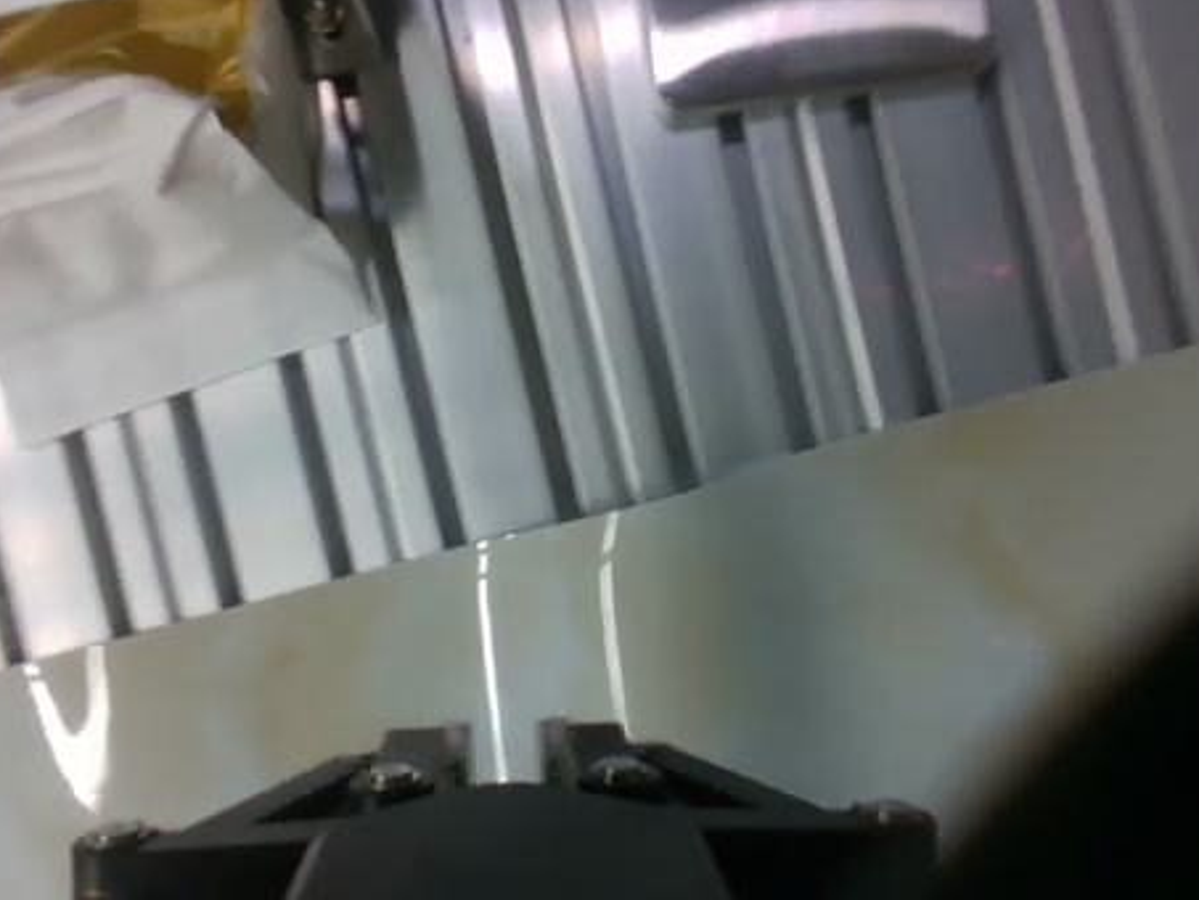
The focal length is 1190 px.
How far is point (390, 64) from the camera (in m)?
0.389
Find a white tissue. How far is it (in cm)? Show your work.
Location: (99, 239)
Endpoints: (54, 77), (167, 396)
Apparent size = sqrt((167 - 54)^2 + (396 - 77)^2) = 338 px
Real size ≈ 11.0 cm
Distance from the camera = focal length * real size / apparent size = 1190 * 11.0 / 338 = 38.7 cm
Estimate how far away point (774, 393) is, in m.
0.383
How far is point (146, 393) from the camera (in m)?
0.401
